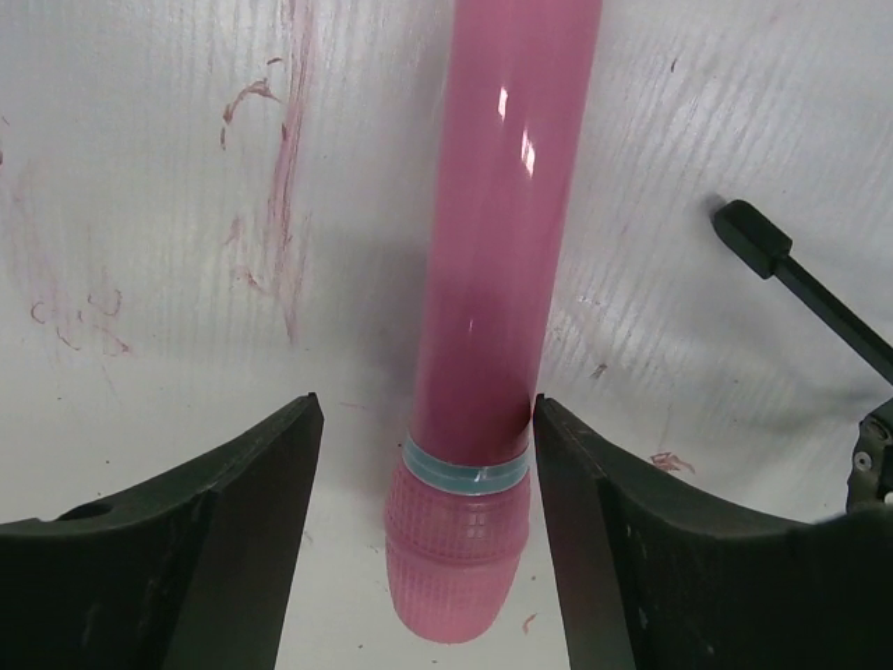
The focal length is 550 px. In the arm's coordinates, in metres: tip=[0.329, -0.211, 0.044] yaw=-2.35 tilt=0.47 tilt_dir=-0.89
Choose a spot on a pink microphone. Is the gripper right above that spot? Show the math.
Pink microphone: at (456, 512)
Going straight down, the gripper lands at: (426, 410)
Gap right in the picture ≈ 0.008 m
Gap up in the picture ≈ -0.025 m
Picture right, in the arm's axes = (cos(yaw), sin(yaw)) = (cos(-2.35), sin(-2.35)) = (-0.703, -0.711)
Picture up, in the arm's axes = (-sin(yaw), cos(yaw)) = (0.711, -0.703)
Move = gap right · picture right + gap up · picture up = 0.008 · (-0.703, -0.711) + (-0.025) · (0.711, -0.703) = (-0.023, 0.012) m
Goal = tip + move = (0.329, -0.211) + (-0.023, 0.012) = (0.306, -0.199) m
Length of the move = √((-0.023)² + 0.012²) = 0.026 m
Lined up (within 0.02 m)? 0.026 ≥ 0.02, so no
